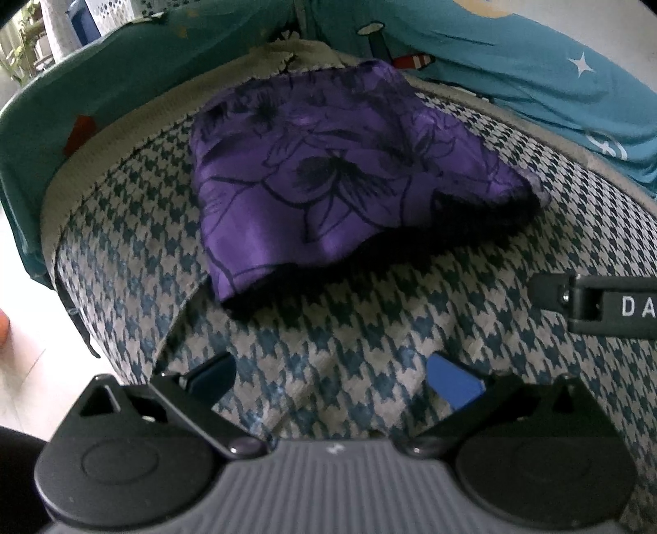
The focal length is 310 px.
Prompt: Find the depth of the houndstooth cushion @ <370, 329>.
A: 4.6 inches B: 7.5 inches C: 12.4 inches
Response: B

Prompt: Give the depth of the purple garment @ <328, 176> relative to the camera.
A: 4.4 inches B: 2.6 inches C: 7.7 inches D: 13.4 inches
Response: C

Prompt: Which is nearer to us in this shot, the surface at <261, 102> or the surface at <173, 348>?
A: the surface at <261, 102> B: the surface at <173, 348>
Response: B

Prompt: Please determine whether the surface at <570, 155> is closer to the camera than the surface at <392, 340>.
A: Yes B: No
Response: B

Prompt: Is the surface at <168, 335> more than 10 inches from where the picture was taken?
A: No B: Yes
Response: A

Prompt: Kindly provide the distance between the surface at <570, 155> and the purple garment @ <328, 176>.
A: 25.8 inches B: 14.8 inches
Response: B

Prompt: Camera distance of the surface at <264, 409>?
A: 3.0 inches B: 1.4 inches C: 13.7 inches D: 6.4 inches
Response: D

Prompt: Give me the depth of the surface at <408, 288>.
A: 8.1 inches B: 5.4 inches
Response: A

